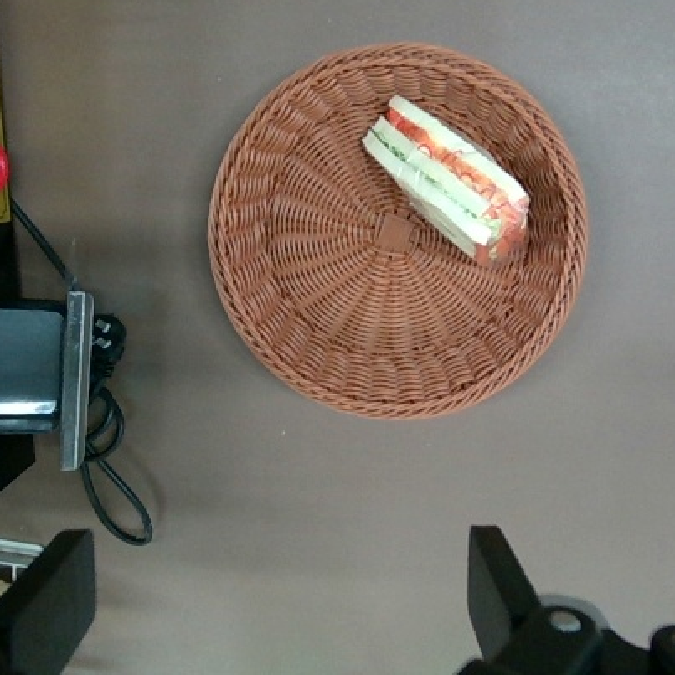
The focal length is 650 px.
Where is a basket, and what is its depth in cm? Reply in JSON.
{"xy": [320, 305], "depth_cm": 56.0}
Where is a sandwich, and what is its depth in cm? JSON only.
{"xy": [444, 181], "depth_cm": 45.0}
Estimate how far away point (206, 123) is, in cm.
54.7
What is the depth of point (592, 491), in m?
0.598
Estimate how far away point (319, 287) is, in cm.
55.6
